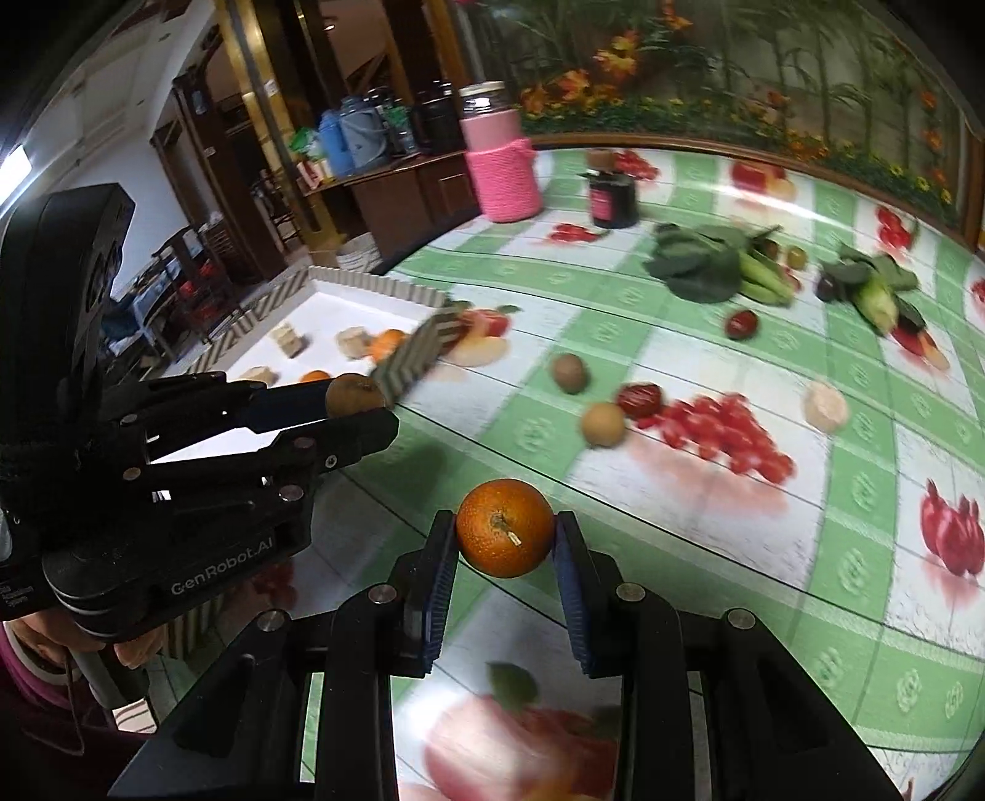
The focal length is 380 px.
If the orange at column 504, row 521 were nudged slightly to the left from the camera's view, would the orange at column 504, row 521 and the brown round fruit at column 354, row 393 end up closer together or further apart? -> closer together
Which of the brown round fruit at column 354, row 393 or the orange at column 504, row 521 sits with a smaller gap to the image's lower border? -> the orange
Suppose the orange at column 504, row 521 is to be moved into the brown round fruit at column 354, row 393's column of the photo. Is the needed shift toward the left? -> yes
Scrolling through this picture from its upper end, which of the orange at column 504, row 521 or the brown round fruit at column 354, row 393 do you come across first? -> the brown round fruit
